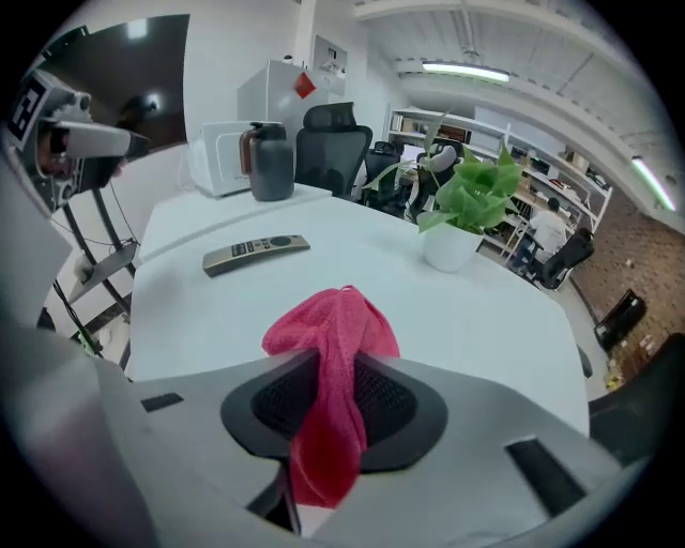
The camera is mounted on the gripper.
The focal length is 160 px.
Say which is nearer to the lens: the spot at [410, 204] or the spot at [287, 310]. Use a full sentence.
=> Comparing the spot at [410, 204] and the spot at [287, 310], the smaller distance from the camera belongs to the spot at [287, 310].
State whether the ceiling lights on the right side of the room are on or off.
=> on
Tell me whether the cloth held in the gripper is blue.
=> No, the cloth is pinkish red.
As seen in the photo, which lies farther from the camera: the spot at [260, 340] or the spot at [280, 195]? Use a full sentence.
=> Comparing the spot at [260, 340] with the spot at [280, 195], the object at greater depth is the spot at [280, 195].
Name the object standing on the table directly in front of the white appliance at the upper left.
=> a dark jug with a brown handle
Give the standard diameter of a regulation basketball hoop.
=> A regulation basketball hoop is 18 inches (about 46 cm) in diameter.
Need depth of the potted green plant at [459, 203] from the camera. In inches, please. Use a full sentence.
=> In this image, the depth of the potted green plant at [459, 203] is roughly 7 inches.
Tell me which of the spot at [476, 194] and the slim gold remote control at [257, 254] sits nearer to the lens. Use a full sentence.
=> Comparing the spot at [476, 194] and the slim gold remote control at [257, 254], the smaller distance from the camera belongs to the spot at [476, 194].
